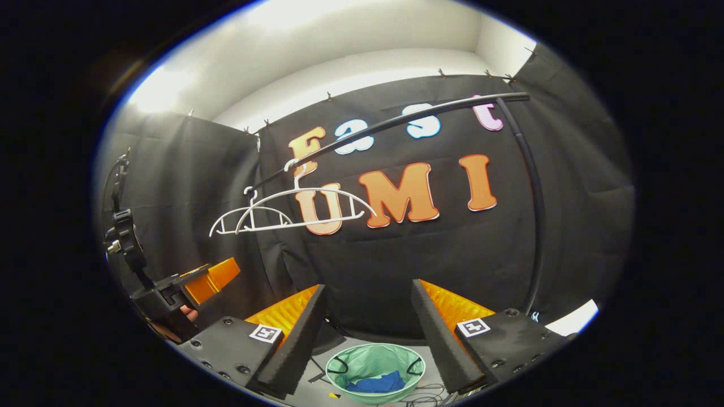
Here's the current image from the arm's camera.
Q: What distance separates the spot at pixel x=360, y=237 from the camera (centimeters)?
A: Roughly 60.7 cm.
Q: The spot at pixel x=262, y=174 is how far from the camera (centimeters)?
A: Somewhere near 68.9 cm.
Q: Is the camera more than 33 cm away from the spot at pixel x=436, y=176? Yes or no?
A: Yes
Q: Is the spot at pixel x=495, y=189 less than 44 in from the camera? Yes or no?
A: Yes
